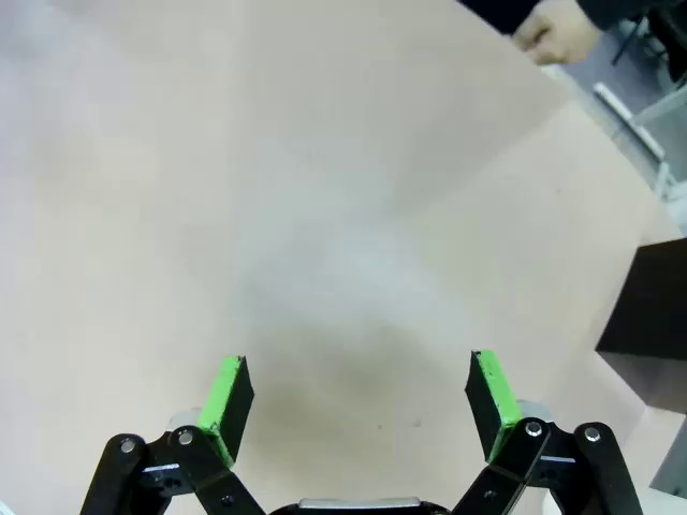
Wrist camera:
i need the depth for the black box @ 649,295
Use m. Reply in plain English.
0.25 meters, roughly.
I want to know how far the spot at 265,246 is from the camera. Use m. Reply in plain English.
It's roughly 0.25 meters from the lens.
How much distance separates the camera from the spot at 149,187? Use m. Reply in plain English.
0.24 meters, roughly.
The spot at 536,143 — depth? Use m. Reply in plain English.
That's 0.29 meters.
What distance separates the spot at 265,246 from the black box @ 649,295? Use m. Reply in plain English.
They're about 0.30 meters apart.
